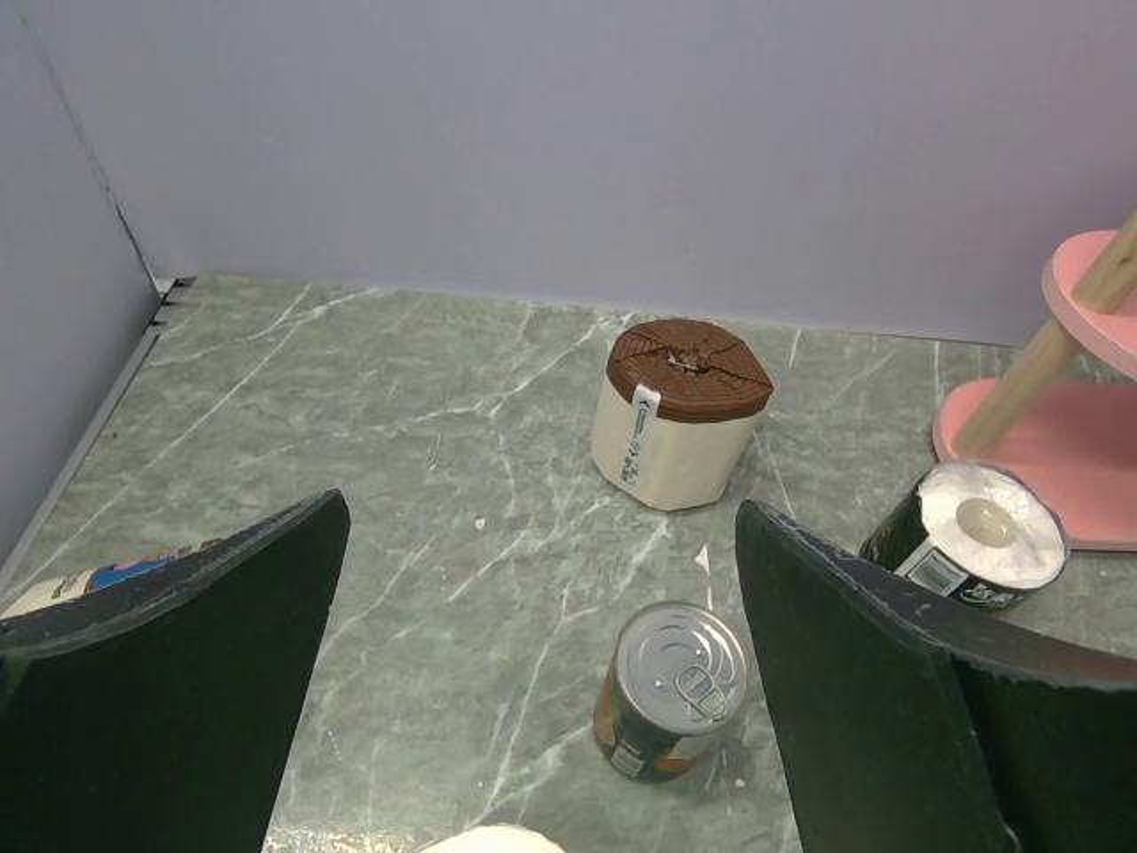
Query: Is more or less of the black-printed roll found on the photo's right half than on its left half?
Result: More
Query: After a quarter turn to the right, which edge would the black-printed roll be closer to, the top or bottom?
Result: Bottom
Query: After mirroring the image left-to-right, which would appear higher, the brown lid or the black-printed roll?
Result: The brown lid
